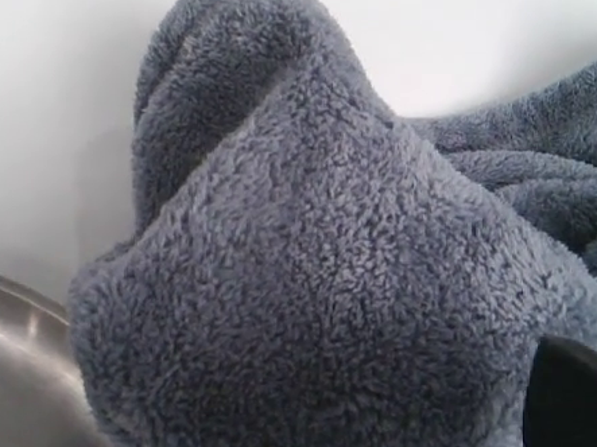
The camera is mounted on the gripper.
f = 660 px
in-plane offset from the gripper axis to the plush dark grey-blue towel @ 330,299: 16 mm to the right and 11 mm up
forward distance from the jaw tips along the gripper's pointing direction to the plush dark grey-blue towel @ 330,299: 24 mm
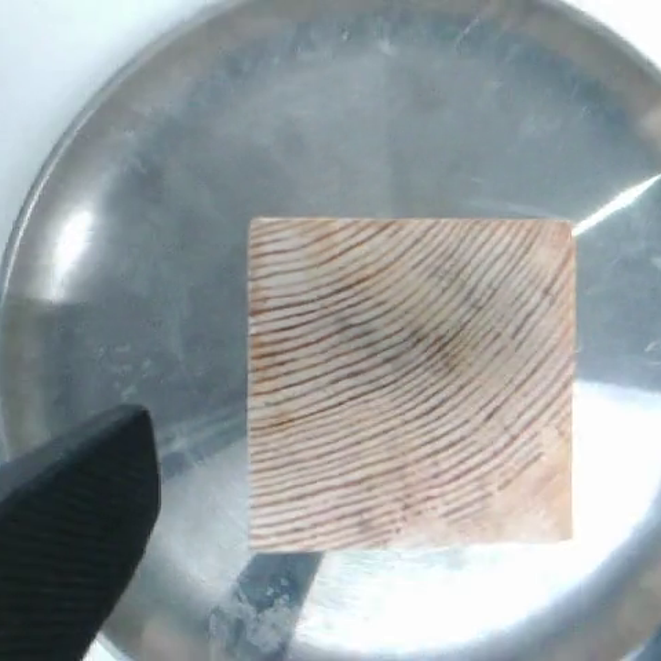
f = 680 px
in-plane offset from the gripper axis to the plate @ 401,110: 8 mm to the left and 54 mm up
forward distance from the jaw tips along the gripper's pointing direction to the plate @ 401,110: 142 mm
